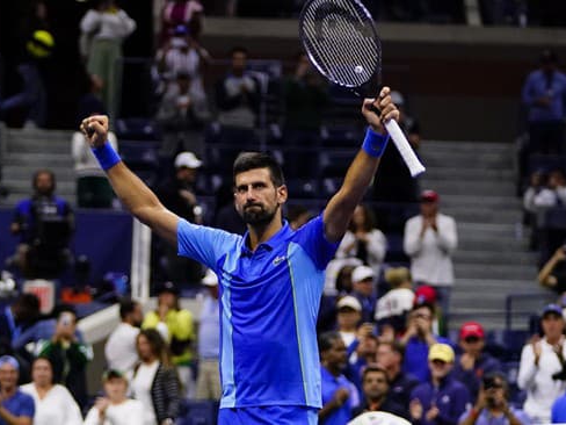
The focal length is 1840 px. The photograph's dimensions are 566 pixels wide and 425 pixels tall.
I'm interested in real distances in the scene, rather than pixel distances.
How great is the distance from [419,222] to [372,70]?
385 inches

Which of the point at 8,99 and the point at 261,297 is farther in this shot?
the point at 8,99

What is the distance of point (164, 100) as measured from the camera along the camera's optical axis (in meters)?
20.0

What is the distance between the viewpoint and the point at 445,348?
1364 centimetres

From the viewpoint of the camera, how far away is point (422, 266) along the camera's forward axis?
17.2 meters

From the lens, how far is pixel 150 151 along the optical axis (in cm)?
2049

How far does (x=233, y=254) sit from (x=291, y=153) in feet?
41.6

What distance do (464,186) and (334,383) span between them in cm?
963

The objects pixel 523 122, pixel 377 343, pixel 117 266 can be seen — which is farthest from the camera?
pixel 523 122

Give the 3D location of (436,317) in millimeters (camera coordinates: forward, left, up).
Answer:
(15279, -1273, -869)

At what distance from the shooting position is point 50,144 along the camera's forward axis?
22300 millimetres

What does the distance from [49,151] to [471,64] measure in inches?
240

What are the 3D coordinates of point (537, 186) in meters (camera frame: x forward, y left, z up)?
(19.45, -2.68, 0.28)

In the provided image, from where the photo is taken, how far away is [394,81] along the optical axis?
23647 mm

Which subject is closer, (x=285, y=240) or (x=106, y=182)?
(x=285, y=240)

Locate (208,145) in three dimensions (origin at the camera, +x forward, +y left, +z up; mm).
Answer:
(20325, 825, 735)

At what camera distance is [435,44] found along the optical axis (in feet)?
80.8

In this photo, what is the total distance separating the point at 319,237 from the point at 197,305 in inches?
386

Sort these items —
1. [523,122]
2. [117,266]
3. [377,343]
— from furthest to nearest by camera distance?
[523,122], [117,266], [377,343]

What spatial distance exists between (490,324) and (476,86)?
23.4 feet

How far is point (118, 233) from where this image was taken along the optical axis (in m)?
18.2

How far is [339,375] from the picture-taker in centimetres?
1285

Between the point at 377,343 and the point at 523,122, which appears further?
the point at 523,122
